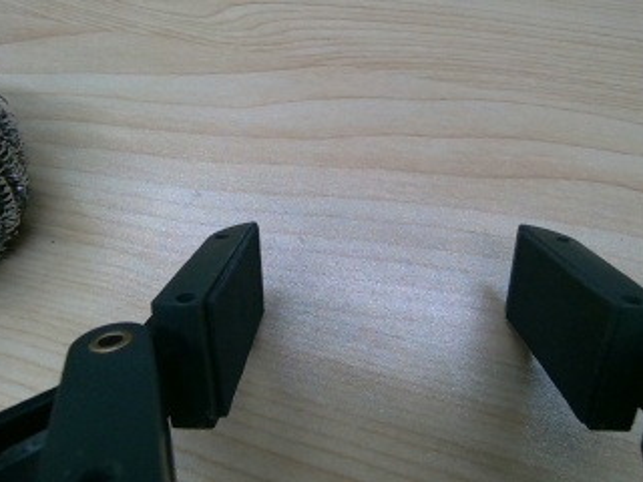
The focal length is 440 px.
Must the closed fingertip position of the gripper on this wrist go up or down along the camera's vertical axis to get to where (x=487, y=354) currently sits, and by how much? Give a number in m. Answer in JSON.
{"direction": "down", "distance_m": 0.021}

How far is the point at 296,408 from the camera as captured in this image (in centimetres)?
10.1

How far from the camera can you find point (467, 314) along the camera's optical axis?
10.8cm

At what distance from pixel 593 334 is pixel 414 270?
0.053 meters

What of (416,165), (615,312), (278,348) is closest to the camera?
(615,312)

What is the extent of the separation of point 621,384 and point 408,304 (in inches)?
2.08

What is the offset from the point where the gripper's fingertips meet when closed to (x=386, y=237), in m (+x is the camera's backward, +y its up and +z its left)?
(-0.008, 0.007, -0.002)

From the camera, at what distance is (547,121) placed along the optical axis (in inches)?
5.35

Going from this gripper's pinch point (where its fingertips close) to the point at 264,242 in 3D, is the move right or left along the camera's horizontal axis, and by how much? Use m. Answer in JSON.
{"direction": "left", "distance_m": 0.032}

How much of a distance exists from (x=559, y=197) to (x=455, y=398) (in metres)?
0.067

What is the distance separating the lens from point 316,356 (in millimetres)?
106

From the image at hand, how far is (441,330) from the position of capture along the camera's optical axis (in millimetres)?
107

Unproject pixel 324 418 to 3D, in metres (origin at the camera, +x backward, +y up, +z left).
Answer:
(-0.100, -0.041, -0.001)

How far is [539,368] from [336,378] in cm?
4.9

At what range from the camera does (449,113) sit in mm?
139

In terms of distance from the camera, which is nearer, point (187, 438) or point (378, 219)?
point (187, 438)

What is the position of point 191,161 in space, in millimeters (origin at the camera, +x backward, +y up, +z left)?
(-135, 24, 39)

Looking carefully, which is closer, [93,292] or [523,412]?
[523,412]

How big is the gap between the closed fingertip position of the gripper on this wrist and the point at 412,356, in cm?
2.3

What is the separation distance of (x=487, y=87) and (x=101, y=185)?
12.6 cm

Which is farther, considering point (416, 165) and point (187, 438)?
point (416, 165)

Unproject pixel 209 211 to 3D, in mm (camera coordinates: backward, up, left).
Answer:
(-126, 8, 31)

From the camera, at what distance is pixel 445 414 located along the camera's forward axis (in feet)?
0.322

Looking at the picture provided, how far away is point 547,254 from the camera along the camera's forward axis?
0.078 meters

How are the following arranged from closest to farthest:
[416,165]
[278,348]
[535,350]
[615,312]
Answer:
[615,312]
[535,350]
[278,348]
[416,165]

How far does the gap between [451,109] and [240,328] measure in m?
0.101

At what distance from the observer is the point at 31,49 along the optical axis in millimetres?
162
